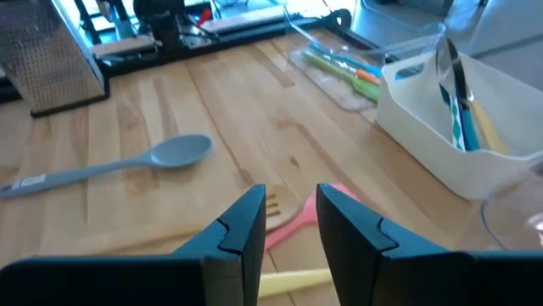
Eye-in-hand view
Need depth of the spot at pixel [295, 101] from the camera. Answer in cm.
46.7 cm

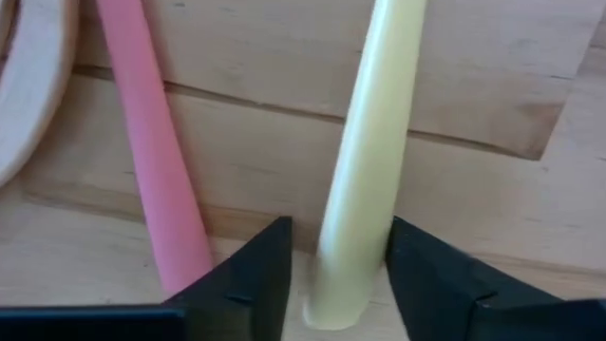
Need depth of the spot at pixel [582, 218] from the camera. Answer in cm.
8.6 cm

